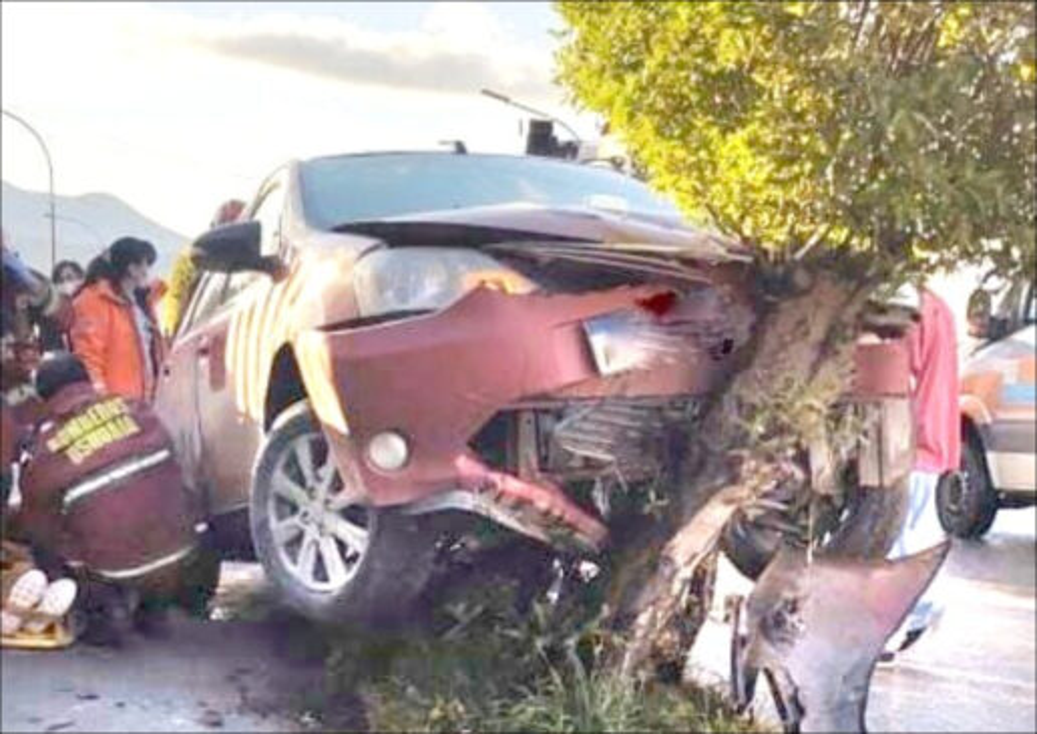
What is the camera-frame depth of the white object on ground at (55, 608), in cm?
469.1
